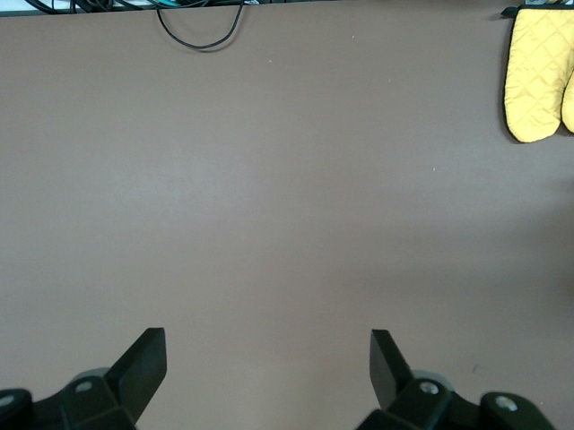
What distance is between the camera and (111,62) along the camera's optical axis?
636 millimetres

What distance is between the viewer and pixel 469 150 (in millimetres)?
627

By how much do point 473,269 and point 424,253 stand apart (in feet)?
0.310

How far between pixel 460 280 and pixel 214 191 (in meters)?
0.481

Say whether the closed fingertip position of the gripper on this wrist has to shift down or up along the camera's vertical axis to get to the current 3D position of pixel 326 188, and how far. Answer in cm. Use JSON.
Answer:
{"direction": "up", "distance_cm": 11.7}

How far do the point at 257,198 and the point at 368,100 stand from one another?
10.52 inches

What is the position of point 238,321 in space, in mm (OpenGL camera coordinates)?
(-97, -191, -649)

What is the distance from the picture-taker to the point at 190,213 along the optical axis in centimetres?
64.3

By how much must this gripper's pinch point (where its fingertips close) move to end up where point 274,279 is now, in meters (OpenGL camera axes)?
(-0.017, -0.051, -0.479)

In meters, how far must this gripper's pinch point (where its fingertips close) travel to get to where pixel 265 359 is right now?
0.529

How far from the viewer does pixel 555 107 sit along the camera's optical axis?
0.603 metres

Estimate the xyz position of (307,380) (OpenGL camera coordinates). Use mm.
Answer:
(33, -304, -651)

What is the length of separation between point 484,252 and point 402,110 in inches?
11.81

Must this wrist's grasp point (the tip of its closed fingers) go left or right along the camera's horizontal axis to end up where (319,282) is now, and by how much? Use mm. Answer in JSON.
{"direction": "right", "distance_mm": 65}

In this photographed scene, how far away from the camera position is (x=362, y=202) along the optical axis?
0.634 m

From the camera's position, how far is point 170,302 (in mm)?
651

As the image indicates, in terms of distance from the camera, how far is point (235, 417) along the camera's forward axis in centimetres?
65.8

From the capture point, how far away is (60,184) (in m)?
0.646

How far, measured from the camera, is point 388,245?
2.088 feet

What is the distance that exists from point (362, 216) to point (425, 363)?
300mm

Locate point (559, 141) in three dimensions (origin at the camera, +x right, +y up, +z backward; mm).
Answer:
(487, 141, -622)

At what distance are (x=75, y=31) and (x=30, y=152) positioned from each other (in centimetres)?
23.9
